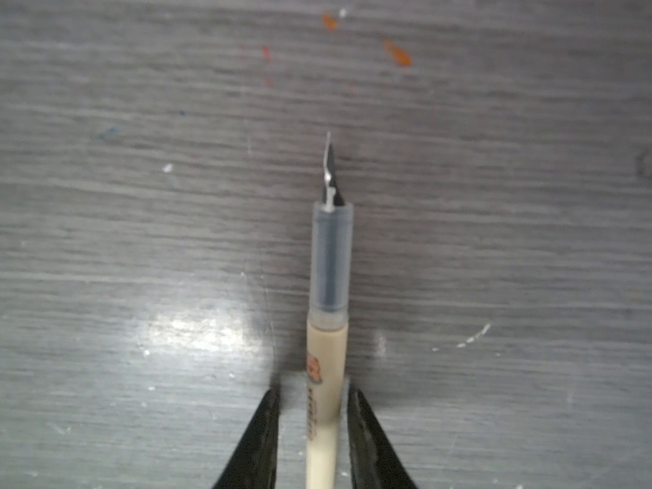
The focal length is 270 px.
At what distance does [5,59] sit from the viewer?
0.214ft

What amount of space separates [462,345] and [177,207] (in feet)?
0.309

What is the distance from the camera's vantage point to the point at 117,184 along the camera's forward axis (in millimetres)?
74

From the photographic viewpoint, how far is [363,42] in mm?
65

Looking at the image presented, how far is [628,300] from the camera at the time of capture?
0.083 meters

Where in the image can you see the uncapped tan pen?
(325, 338)

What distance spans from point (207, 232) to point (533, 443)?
0.132m

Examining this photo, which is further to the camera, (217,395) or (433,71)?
(217,395)

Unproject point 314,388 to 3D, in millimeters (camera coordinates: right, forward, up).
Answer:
(-4, 81, -40)

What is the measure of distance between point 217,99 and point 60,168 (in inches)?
1.86

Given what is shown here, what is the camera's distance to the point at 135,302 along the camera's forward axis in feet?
0.276

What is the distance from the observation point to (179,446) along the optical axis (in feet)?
0.333

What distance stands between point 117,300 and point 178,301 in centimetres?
1.9

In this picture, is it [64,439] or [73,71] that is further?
[64,439]

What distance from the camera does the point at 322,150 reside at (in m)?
0.072

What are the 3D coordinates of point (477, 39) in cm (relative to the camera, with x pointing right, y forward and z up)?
(3.5, 6.5, 4.4)

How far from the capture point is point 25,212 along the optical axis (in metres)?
0.076
